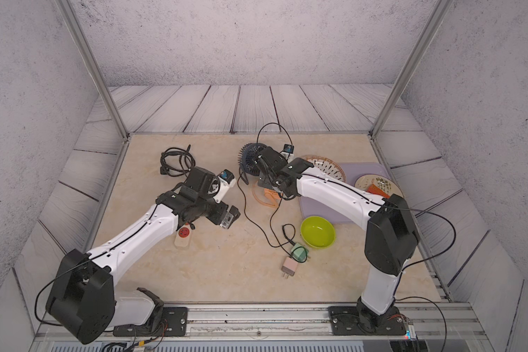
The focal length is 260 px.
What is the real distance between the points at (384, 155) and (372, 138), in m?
0.095
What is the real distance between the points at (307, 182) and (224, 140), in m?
0.671
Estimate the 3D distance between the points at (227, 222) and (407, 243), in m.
0.425
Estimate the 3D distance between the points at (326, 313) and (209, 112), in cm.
85.7
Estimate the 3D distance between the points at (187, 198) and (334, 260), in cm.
54.1
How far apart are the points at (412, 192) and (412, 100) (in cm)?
35.1
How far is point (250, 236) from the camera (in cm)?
91.6
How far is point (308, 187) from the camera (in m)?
0.587
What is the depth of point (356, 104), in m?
1.152
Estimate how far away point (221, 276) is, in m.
0.830
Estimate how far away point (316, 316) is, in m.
0.777
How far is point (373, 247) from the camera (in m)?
0.489
